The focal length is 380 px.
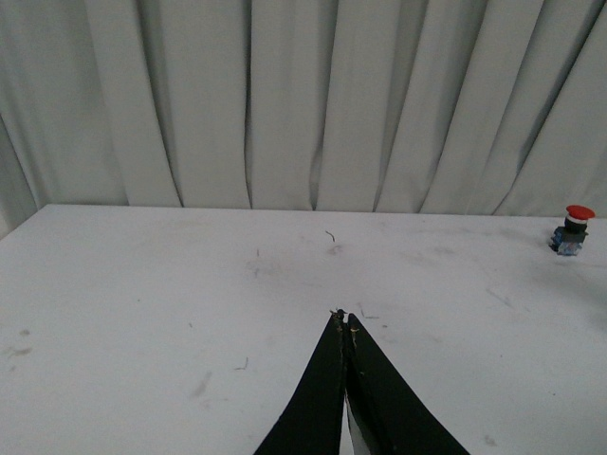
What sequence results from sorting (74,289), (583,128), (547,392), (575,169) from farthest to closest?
(575,169) → (583,128) → (74,289) → (547,392)

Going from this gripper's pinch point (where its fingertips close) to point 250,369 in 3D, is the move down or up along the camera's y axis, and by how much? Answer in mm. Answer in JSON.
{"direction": "down", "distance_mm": 121}

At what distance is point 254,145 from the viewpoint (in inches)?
23.93

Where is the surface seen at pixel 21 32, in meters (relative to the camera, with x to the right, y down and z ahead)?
(-0.386, -0.274, 0.513)

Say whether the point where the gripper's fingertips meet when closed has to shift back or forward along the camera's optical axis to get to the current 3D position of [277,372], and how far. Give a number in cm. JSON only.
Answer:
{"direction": "forward", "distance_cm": 29.1}

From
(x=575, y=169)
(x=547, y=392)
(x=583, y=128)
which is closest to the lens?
(x=547, y=392)

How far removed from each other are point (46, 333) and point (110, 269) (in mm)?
124

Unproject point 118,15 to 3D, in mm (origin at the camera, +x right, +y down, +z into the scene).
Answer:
(-244, -285, 492)

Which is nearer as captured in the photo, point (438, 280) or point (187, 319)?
point (187, 319)

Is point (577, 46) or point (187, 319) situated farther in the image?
point (577, 46)

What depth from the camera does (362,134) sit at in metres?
0.60

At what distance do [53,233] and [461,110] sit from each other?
0.67 m

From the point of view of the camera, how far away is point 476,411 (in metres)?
0.36

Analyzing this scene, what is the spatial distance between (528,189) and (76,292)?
2.434ft

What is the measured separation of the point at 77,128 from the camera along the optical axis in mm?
595

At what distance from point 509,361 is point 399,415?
16.88 inches

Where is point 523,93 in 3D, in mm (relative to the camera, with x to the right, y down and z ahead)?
(330, -210, 564)

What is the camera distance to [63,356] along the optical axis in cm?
40.0

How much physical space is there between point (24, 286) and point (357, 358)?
1.866 feet

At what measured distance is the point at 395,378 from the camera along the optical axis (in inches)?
2.92

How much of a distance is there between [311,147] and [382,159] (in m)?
0.12

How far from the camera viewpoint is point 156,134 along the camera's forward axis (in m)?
0.59

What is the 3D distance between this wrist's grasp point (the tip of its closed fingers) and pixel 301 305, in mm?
389

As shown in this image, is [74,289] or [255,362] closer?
[255,362]

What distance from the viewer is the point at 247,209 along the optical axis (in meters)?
0.69

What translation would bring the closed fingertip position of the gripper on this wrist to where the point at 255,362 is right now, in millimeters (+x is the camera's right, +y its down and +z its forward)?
(-60, 117, 301)

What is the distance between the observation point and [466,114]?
1.888 ft
